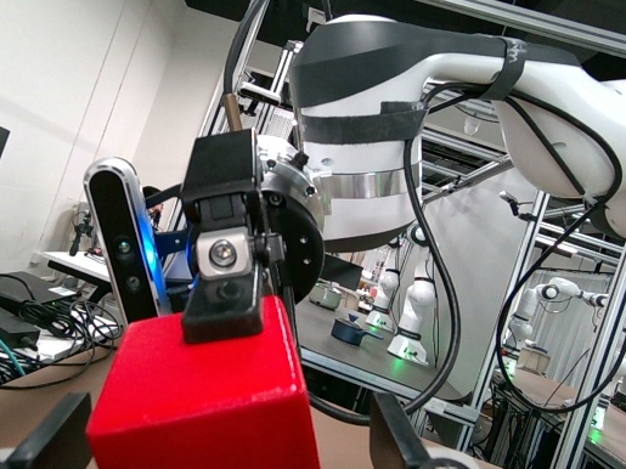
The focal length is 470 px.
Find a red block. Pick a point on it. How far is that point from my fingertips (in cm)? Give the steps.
Where the fingertips would meet: pixel (233, 402), depth ≈ 16.4 cm
Red block: pixel (201, 425), depth ≈ 11.0 cm
Forward = object depth − fingertip depth = 11.0 − 16.4 = -5.4 cm
Right of the fingertips ≈ -0.4 cm
Down from the fingertips ≈ -1.5 cm
Distance = √(forward² + right² + down²) = √((-5.4)² + (-0.4)² + (-1.5)²) = 5.6 cm
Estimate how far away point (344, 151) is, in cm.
40.6
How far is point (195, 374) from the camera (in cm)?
12.1
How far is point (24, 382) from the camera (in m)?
0.814
